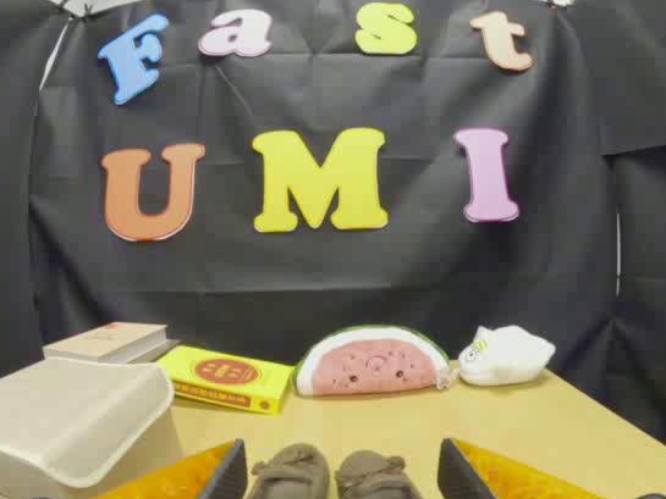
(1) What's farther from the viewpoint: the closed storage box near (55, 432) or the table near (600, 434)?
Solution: The table
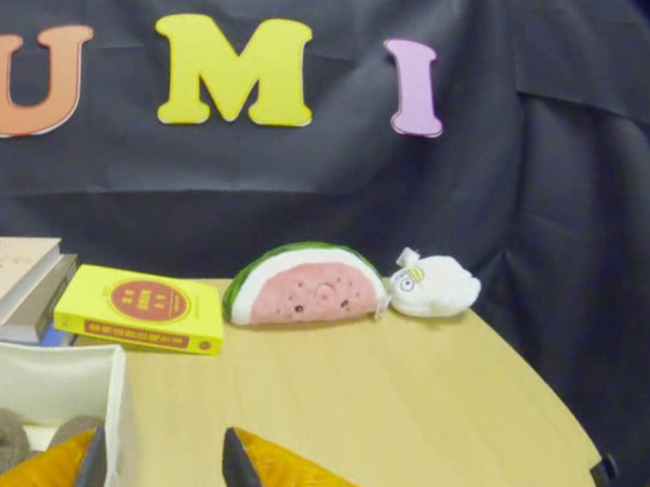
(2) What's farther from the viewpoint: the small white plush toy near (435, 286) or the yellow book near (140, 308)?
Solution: The small white plush toy
